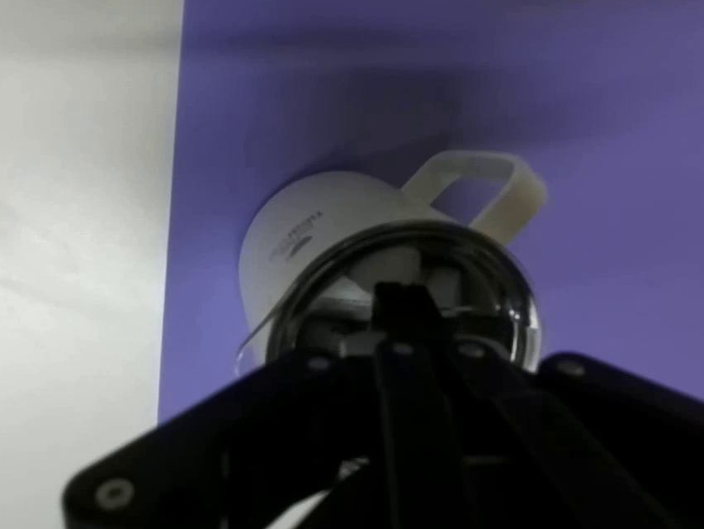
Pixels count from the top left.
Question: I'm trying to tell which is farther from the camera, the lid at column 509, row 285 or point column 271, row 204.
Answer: Comparing how far the lid at column 509, row 285 and point column 271, row 204 are from the camera, the farther is point column 271, row 204.

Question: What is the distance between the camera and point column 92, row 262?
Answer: The camera sees point column 92, row 262 at a depth of 24 centimetres.

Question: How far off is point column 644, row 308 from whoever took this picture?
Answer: Looking through the camera, point column 644, row 308 is about 32 centimetres away.

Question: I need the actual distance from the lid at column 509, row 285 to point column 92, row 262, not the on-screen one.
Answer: The 3D distance between the lid at column 509, row 285 and point column 92, row 262 comes to 17 centimetres.

